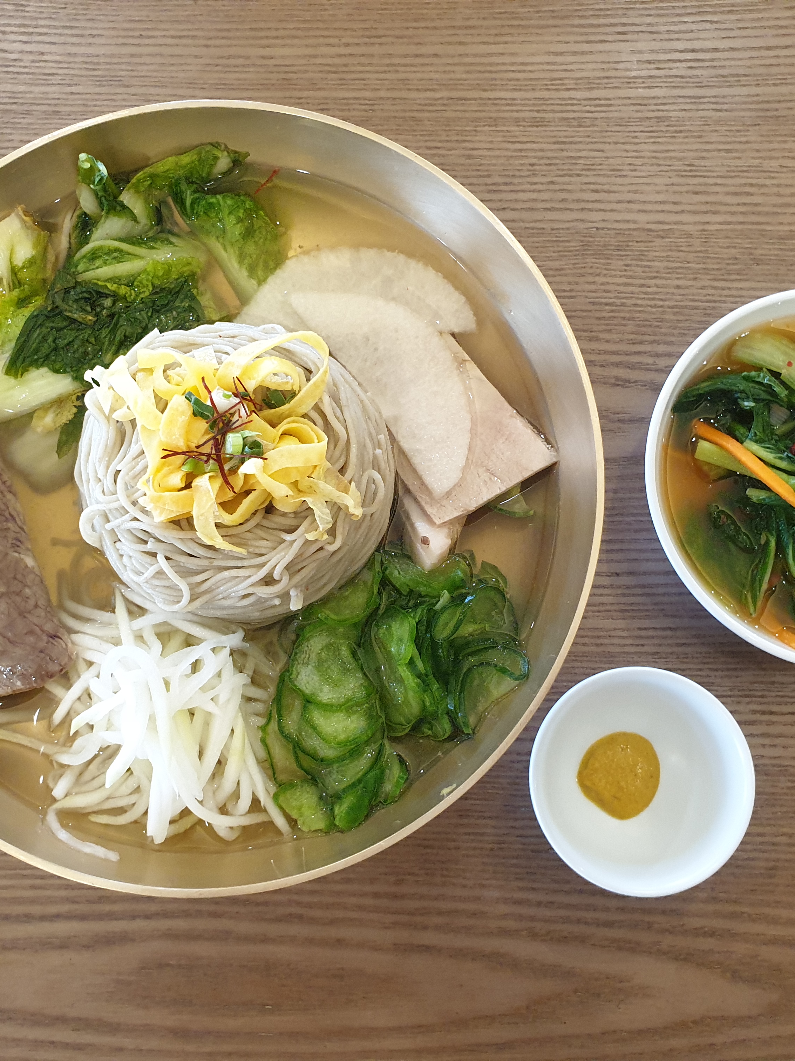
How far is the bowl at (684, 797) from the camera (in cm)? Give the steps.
Edges: (641, 666), (641, 896)
Real size ≈ 7.7 cm
Size in the image = 896 − 666 = 230 px
Focal length ≈ 1060 px
Distance = focal length × real size / size in the image = 1060 × 7.7 / 230 = 35.5 cm
